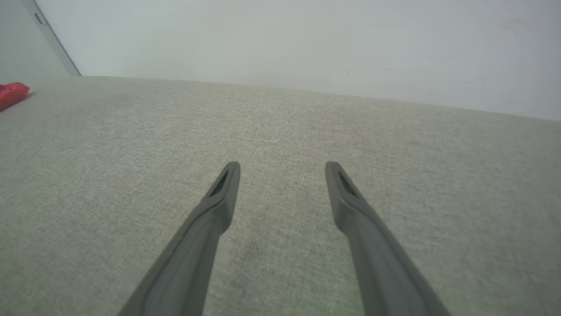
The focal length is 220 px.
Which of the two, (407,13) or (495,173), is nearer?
(495,173)

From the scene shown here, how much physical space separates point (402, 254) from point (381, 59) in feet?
1.391

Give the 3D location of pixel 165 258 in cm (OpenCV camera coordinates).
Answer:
(-3.3, 3.0, 6.1)

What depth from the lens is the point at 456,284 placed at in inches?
3.98

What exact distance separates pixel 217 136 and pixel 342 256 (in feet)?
0.489

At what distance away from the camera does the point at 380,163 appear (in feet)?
0.549

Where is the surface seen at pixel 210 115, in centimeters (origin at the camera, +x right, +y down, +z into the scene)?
(-7.8, -4.5, 24.0)

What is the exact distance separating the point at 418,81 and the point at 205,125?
399 millimetres

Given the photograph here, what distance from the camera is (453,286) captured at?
0.329ft

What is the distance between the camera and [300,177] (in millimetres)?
159

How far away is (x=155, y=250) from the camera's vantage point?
0.123 m

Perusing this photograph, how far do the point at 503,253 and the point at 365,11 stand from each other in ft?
1.287

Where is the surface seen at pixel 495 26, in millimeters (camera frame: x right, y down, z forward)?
(335, -201, 309)

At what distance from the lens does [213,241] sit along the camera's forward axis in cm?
7.3

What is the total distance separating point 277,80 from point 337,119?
0.316 meters

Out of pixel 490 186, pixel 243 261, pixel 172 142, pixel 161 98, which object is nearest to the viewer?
pixel 243 261

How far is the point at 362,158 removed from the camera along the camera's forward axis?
0.172 metres

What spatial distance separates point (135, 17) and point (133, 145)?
52.7cm

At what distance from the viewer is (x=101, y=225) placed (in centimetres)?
13.7

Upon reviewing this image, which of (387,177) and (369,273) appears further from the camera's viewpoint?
(387,177)

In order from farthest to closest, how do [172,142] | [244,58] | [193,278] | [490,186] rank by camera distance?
[244,58]
[172,142]
[490,186]
[193,278]

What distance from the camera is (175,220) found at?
136mm

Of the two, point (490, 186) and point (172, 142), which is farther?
point (172, 142)
